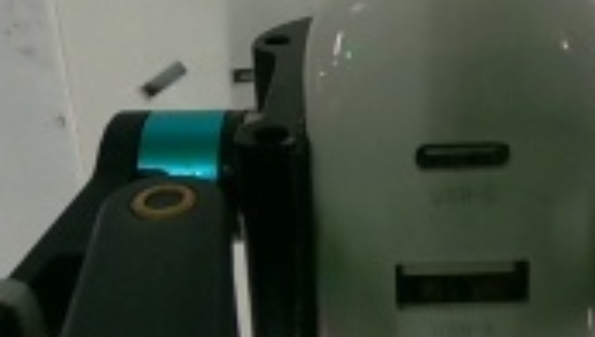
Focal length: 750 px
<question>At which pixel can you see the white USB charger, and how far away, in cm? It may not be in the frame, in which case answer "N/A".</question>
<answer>x=462, y=221, 8.3 cm</answer>
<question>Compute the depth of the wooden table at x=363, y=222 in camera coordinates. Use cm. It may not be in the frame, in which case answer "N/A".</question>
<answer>N/A</answer>
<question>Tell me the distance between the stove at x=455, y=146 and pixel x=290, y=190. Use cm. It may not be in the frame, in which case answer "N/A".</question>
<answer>N/A</answer>
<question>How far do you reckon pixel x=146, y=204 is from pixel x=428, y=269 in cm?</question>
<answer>about 3.2 cm</answer>
